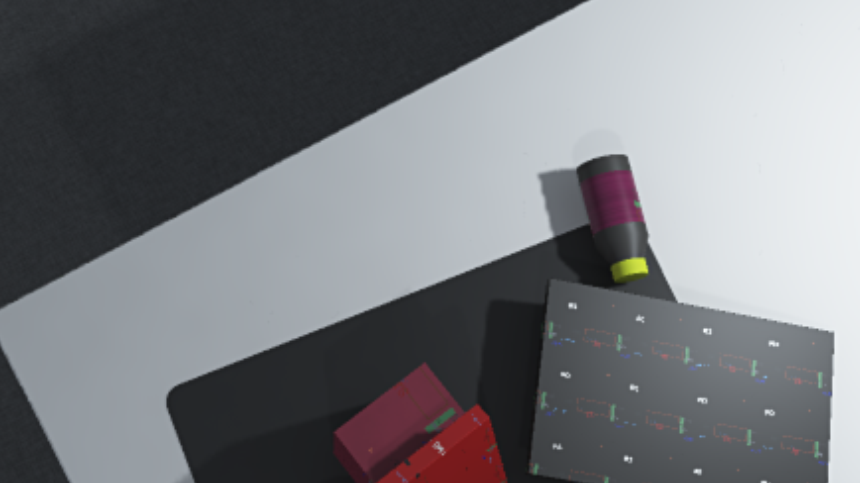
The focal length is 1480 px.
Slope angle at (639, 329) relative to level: 9°
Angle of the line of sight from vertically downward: 17°
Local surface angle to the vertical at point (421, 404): 90°
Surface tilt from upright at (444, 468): 21°
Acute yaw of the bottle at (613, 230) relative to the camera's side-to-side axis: 78°
